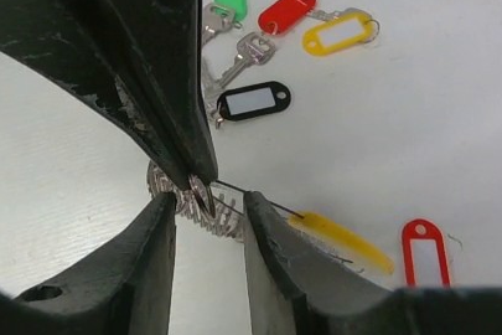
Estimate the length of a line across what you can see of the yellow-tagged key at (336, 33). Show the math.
True size ≈ 5.1 cm
Edge pixels: (303, 45), (373, 22)
Apparent size = √((373 - 303)² + (45 - 22)²) = 74 px
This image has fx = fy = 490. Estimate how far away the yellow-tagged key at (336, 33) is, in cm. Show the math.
Depth = focal length · true size / apparent size = 490 · 5.1 / 74 = 33.8 cm
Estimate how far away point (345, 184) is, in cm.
28.5
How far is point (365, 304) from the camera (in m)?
0.067
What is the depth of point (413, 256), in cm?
26.4
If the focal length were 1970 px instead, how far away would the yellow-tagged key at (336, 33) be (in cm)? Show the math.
Depth = focal length · true size / apparent size = 1970 · 5.1 / 74 = 135.8 cm
